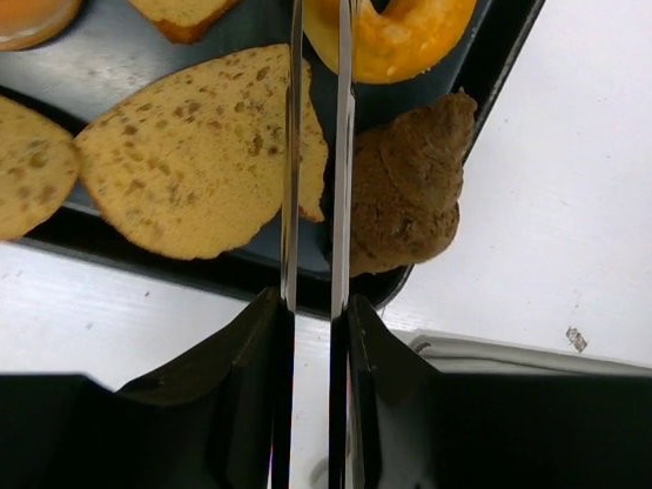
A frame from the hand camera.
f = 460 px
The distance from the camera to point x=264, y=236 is 26 cm.
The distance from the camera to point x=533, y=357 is 35 cm.
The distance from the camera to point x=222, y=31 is 22 cm.
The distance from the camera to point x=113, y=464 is 4 cm.
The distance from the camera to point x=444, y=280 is 30 cm.
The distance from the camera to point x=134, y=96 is 20 cm.
